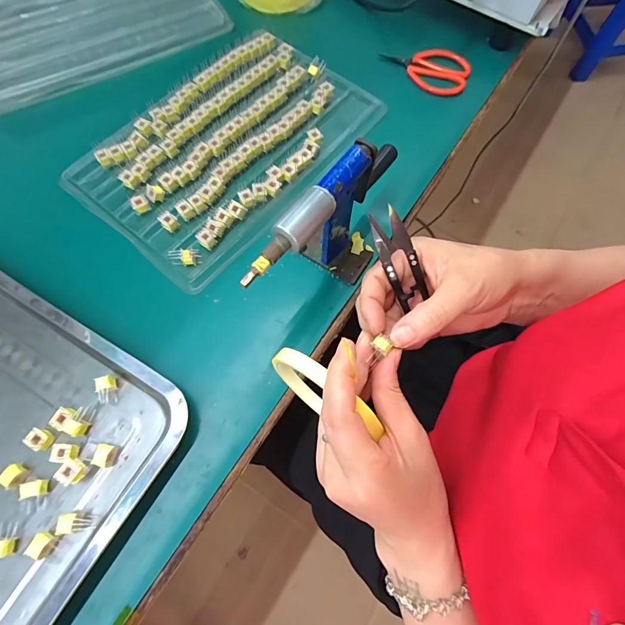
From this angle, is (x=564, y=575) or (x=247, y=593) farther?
(x=247, y=593)

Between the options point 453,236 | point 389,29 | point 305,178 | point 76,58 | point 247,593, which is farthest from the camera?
point 453,236

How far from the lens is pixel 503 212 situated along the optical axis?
121.0 cm

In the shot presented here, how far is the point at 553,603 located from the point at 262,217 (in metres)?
0.365

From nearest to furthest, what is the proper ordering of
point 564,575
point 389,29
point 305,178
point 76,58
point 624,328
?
point 564,575, point 624,328, point 305,178, point 76,58, point 389,29

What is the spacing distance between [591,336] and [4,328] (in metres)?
0.464

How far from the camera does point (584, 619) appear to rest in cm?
15.4

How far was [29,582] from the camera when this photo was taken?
0.887 feet

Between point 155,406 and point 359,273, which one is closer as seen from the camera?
point 155,406

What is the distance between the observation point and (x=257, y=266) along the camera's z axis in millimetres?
241

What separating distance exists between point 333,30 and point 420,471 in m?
0.607

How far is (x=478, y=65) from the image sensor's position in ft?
1.701

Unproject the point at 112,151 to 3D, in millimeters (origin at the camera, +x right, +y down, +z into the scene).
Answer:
(-216, -174, 397)

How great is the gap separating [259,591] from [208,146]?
39.69 inches

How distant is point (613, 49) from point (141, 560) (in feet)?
6.742

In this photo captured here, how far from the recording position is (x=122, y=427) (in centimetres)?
31.3

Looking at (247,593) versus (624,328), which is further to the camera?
(247,593)

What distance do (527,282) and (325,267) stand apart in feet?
0.596

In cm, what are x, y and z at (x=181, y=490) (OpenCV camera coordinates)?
(-10.7, 14.6, 30.1)

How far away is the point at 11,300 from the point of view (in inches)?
13.59

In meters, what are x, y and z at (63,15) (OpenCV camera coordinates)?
(-0.325, -0.389, 0.480)

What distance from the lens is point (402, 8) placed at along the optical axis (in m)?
0.484

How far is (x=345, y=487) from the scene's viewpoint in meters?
0.192
